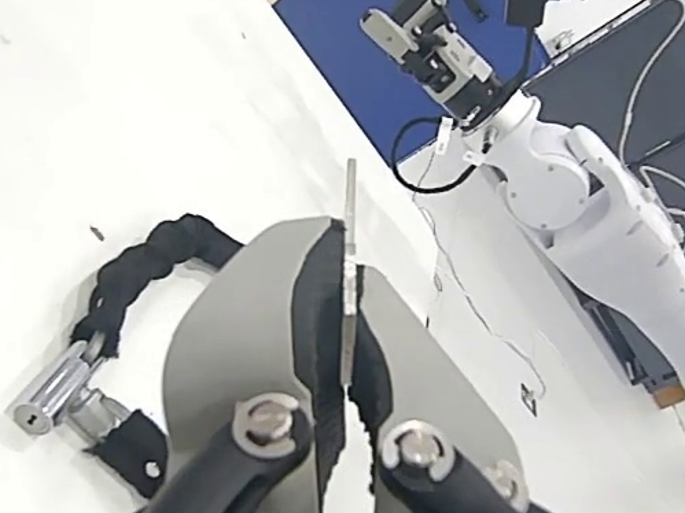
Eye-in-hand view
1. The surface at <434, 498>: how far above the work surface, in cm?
21.7 cm
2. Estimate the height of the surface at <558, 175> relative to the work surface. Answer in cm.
19.7 cm
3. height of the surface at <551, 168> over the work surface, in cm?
19.5 cm
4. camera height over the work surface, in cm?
25.7 cm
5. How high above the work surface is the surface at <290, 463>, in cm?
20.3 cm
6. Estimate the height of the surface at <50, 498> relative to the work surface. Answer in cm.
0.0 cm
